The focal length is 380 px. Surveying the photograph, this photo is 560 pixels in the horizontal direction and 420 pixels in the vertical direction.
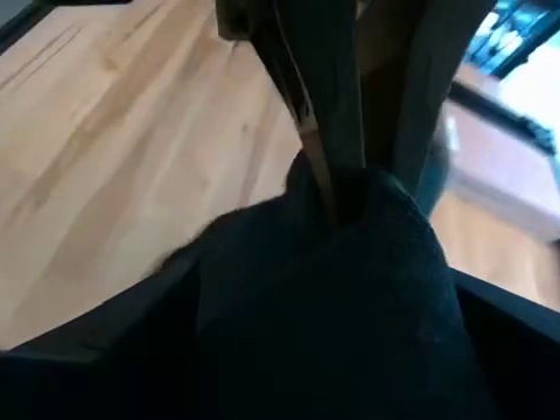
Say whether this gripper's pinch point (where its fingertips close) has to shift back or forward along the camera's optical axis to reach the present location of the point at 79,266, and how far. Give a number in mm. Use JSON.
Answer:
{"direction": "forward", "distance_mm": 194}

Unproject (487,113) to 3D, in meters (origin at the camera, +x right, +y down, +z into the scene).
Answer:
(0.356, -0.165, 0.652)

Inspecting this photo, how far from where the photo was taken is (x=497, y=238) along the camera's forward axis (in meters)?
0.513

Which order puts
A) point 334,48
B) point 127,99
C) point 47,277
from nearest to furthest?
point 334,48 < point 47,277 < point 127,99

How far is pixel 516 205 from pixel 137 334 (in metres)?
0.604

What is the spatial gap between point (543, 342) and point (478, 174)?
544 millimetres

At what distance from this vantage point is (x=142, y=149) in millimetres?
380

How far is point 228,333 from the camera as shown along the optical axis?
0.082 m

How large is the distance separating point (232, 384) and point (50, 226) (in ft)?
0.967

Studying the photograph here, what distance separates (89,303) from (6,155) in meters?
0.153

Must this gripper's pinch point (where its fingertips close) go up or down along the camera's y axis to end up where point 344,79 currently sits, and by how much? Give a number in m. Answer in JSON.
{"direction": "up", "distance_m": 0.046}

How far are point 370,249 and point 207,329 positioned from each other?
0.132 ft

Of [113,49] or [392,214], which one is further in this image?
[113,49]

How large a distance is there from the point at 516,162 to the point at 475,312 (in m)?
0.629

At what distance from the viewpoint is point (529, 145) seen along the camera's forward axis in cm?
65.1

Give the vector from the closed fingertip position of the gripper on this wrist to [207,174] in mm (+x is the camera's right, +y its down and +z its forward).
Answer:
(-85, -56, 286)

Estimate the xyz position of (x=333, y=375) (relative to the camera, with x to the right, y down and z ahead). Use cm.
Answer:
(1.0, 3.0, 6.9)

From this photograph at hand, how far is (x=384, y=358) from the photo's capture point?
2.63 inches

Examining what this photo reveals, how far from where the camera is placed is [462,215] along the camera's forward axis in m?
0.514

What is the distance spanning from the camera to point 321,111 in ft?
0.266

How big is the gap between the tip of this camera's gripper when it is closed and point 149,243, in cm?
25.8

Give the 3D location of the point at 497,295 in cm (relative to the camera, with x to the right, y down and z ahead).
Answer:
(4.6, 1.8, 8.0)

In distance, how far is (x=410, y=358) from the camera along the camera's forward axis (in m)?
0.066

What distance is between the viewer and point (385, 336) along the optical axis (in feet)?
0.225

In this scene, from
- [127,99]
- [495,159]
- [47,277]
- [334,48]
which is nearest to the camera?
[334,48]

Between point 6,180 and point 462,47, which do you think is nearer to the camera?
point 462,47

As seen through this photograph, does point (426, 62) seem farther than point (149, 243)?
No
